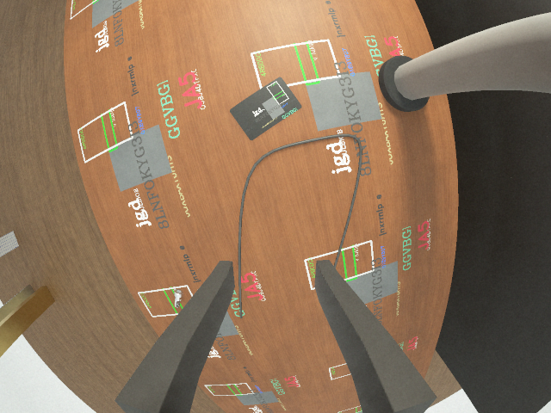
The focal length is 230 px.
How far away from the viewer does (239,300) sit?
36.9cm

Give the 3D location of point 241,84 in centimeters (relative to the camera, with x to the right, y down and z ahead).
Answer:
(-4.7, -16.7, 28.4)

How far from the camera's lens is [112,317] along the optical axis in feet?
4.602

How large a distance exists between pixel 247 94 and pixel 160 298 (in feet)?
1.242

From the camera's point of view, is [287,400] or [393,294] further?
[287,400]

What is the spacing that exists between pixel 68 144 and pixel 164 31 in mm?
1434

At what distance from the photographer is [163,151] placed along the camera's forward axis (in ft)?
0.994

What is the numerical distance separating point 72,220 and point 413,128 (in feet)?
6.151

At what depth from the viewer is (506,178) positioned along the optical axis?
1.093 feet

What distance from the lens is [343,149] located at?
31.3 centimetres

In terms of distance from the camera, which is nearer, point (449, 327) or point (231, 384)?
point (231, 384)

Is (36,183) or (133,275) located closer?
(133,275)

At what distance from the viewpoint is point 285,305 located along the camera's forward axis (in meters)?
0.381

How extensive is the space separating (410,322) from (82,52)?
86.9 centimetres

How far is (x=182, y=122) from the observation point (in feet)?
0.964

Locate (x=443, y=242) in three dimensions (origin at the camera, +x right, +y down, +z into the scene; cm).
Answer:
(33.0, 7.0, 36.5)

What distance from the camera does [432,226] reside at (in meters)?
0.354
